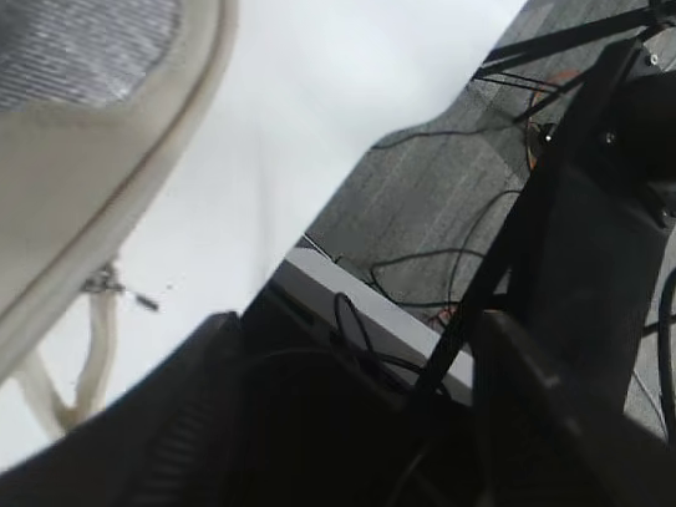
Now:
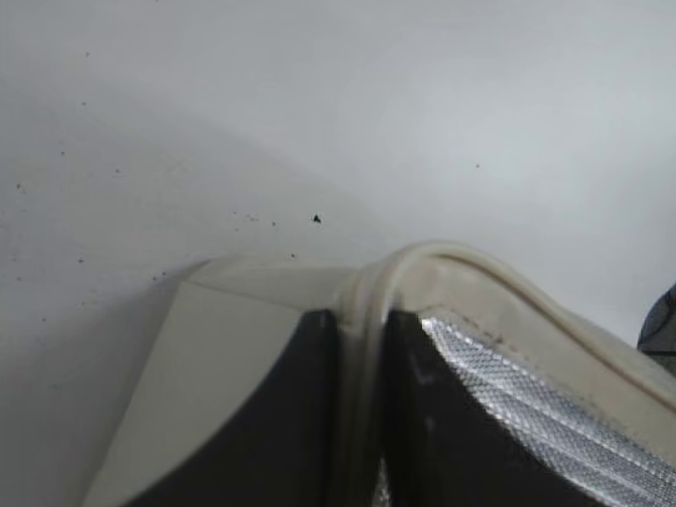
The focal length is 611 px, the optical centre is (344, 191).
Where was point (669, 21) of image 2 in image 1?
out of view
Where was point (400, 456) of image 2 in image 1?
on the gripper
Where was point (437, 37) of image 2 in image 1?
out of view
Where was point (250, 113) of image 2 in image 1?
out of view
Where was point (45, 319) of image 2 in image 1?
out of view
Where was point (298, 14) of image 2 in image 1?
out of view
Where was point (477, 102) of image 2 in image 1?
out of view
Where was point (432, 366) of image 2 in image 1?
on the gripper
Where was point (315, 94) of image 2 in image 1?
out of view
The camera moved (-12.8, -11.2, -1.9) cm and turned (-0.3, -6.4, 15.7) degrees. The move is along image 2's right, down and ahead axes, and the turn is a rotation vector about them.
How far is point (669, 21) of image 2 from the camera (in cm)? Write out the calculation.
Match in image 1: out of view, so can't triangulate
Depth by eye: about 38.8 cm
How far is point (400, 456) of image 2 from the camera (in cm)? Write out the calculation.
Match in image 1: it moves with the camera, so can't triangulate
Depth by eye: about 9.0 cm
